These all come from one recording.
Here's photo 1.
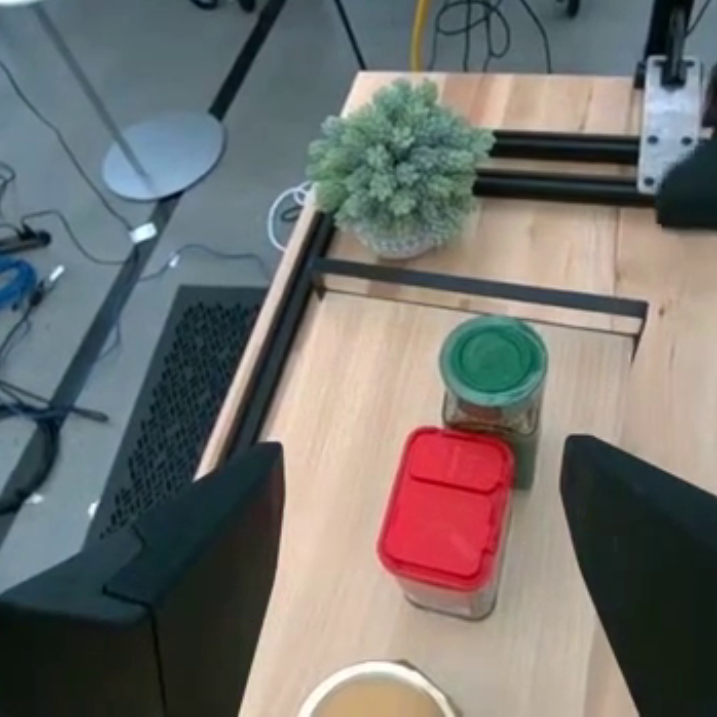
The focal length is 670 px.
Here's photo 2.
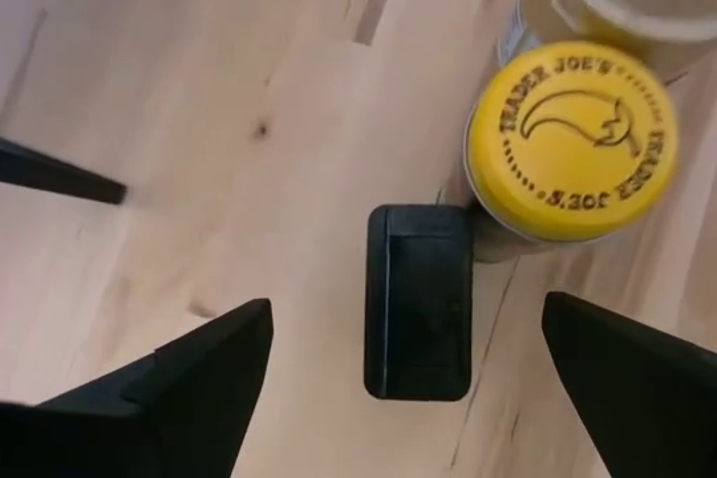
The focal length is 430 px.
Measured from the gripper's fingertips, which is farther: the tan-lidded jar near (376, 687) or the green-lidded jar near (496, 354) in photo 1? the green-lidded jar
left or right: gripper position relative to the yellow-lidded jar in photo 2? left
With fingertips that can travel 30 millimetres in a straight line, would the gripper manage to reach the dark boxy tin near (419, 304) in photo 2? yes
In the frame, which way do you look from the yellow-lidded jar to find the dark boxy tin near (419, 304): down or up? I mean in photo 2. down
